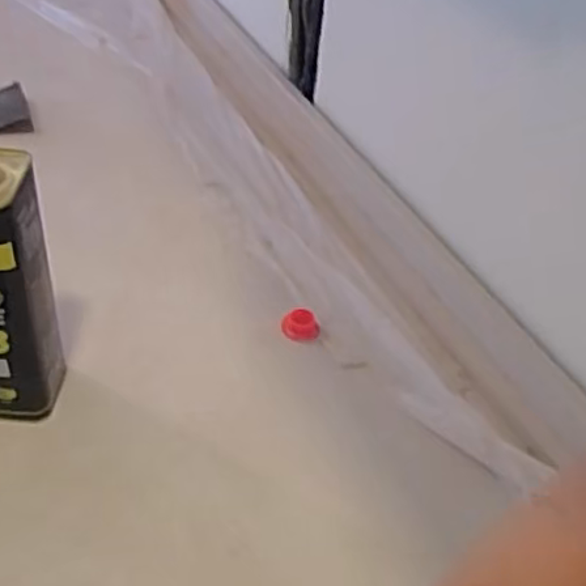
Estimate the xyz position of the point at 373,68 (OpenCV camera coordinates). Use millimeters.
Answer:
(109, -302, 1067)

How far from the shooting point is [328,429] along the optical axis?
76.4cm

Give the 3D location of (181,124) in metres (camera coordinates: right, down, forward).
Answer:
(-0.172, -0.256, 1.202)

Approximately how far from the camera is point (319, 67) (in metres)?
1.125

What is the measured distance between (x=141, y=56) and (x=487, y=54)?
2.215 ft

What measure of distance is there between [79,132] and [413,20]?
510 mm

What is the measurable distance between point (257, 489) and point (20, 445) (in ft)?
0.762

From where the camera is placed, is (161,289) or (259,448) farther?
(161,289)

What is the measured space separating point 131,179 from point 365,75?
0.352 metres

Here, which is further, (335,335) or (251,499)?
(335,335)

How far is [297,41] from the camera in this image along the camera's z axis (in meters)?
1.147

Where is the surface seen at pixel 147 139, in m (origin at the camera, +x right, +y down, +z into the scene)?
(-0.217, -0.226, 1.161)

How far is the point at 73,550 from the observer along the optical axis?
654 millimetres

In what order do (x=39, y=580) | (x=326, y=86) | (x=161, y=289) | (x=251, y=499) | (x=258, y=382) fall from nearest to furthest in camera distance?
(x=39, y=580) → (x=251, y=499) → (x=258, y=382) → (x=161, y=289) → (x=326, y=86)

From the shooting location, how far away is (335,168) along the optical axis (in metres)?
1.087

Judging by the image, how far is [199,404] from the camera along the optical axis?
2.592ft

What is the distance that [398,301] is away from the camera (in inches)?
36.11

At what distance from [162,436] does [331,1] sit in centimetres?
65.1

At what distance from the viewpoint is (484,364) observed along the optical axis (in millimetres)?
842

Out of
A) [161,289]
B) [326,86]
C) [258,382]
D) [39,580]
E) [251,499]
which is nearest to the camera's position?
[39,580]

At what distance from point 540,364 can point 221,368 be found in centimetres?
34.4

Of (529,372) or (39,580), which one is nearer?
(39,580)

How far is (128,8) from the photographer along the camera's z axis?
5.142 ft
